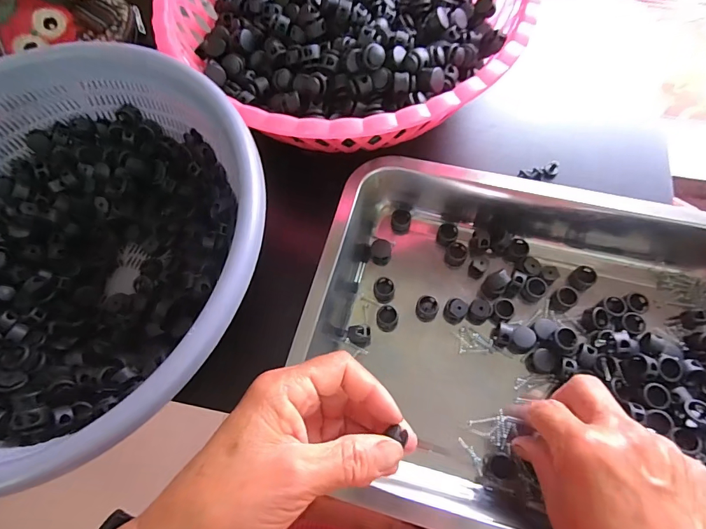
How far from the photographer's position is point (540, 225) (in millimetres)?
356

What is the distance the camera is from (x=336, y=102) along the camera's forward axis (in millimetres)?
307

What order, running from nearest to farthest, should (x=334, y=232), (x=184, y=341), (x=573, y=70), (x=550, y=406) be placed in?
(x=184, y=341) < (x=550, y=406) < (x=334, y=232) < (x=573, y=70)

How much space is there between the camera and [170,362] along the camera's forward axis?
204 millimetres

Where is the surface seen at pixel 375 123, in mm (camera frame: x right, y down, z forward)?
(15, -94, 270)

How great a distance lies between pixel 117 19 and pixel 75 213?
23.9 centimetres

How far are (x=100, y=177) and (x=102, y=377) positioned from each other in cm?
17.4

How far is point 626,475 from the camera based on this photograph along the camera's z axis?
0.19m

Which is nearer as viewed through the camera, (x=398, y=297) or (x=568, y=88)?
(x=398, y=297)

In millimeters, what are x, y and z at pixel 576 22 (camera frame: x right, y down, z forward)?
(721, -782, 1301)

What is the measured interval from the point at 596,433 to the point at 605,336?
4.51 inches

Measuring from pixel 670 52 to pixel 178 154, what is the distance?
1.50 metres

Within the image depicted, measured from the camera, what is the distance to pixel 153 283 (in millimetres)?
326

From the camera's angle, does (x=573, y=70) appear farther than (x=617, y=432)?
Yes

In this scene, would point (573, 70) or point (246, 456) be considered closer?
point (246, 456)

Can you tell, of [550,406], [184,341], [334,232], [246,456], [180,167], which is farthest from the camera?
[180,167]

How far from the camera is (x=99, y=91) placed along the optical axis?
1.042ft

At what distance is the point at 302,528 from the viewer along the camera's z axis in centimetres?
33.8

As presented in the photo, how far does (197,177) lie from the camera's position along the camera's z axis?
0.33 metres

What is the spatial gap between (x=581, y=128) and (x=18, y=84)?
59.20 inches

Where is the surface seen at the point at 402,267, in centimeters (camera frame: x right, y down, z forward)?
(4.2, 0.3, 34.2)

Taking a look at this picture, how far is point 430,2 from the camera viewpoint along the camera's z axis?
338 mm

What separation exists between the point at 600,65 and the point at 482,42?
127.4 centimetres
